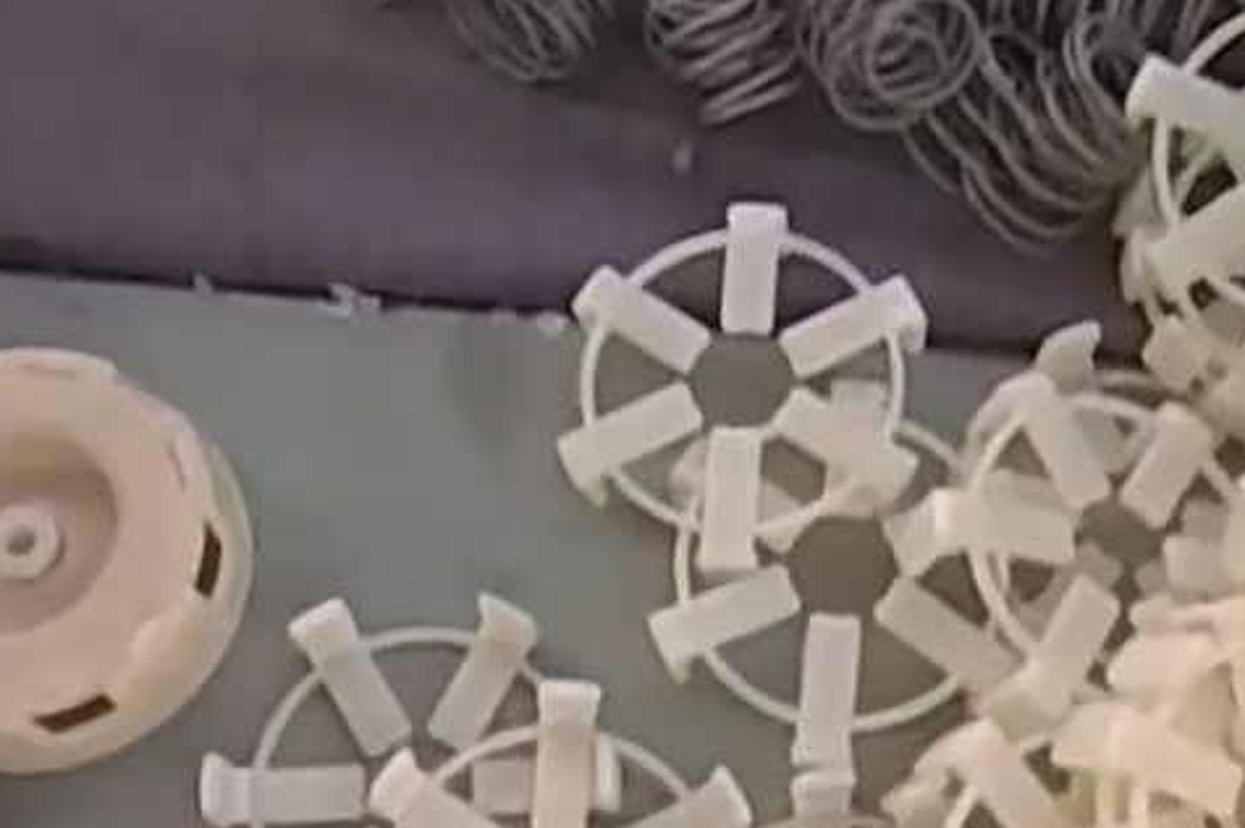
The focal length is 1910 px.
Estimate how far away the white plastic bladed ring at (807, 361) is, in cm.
30.5
